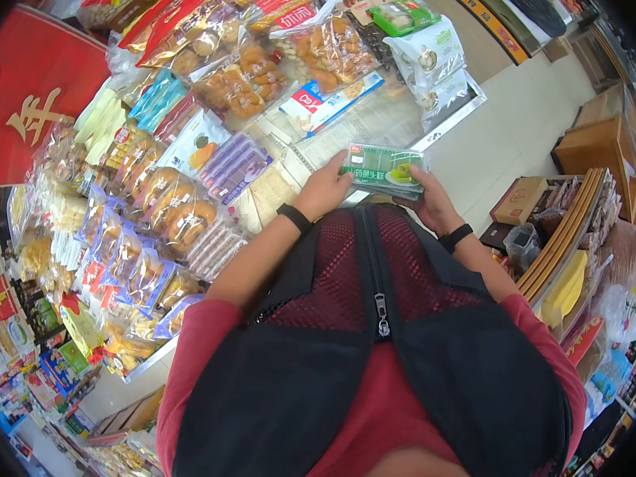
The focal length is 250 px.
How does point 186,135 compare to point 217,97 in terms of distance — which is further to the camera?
point 217,97

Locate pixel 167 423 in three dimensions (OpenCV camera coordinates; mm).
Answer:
(-130, 164, 137)

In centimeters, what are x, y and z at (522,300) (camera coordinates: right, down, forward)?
(29.9, 9.1, 25.4)

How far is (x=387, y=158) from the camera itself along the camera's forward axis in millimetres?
429

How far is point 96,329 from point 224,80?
0.82 meters

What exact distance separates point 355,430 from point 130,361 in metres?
0.85

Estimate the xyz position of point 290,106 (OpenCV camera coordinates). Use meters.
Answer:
(-0.059, -0.290, 0.479)

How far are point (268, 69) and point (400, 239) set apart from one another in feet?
1.46

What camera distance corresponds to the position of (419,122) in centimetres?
52.6

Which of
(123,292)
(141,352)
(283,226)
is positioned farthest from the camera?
(141,352)

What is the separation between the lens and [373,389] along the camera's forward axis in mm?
148

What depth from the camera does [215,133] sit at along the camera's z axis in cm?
45.7

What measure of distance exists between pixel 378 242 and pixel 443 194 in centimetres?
21.7

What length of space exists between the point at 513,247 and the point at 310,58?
1.19m

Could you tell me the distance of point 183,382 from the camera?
0.19 m

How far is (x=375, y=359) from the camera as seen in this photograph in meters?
0.17

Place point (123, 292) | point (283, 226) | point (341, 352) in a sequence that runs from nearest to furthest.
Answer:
point (341, 352), point (283, 226), point (123, 292)

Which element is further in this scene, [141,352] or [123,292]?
[141,352]

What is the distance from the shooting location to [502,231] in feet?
3.78

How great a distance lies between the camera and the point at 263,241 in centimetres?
38.3

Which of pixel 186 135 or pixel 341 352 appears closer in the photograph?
pixel 341 352

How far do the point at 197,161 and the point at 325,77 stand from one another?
0.33 m

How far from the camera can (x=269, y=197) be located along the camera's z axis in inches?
22.35
